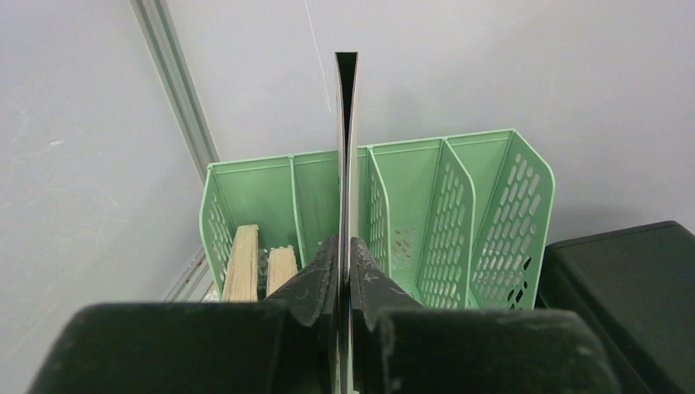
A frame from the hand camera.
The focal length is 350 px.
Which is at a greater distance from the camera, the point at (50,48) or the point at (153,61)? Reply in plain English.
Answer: Depth comparison of the point at (50,48) and the point at (153,61): the farther is the point at (153,61).
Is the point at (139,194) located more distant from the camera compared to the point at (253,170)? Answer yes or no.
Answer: yes
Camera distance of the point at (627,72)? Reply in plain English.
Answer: The point at (627,72) lies at roughly 374 millimetres from the camera.
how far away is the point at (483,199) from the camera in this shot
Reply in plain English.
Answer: The depth of the point at (483,199) is 443 millimetres.
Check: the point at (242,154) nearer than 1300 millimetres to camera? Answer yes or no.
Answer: yes
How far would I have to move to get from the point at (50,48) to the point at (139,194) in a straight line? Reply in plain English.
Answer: The vector from the point at (50,48) to the point at (139,194) has a length of 207 millimetres.
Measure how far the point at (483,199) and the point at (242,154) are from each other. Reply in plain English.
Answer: The straight-line distance between the point at (483,199) and the point at (242,154) is 402 millimetres.
